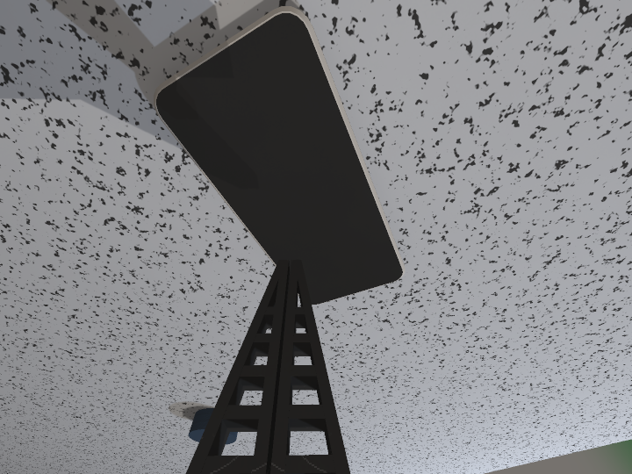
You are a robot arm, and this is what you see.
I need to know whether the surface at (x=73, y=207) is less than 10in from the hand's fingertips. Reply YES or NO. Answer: YES
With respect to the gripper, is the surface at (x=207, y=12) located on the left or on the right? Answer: left
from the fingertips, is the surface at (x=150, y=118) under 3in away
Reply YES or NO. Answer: NO
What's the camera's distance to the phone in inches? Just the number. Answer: 5.0
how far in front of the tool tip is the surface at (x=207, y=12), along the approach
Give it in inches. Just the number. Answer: 2.0
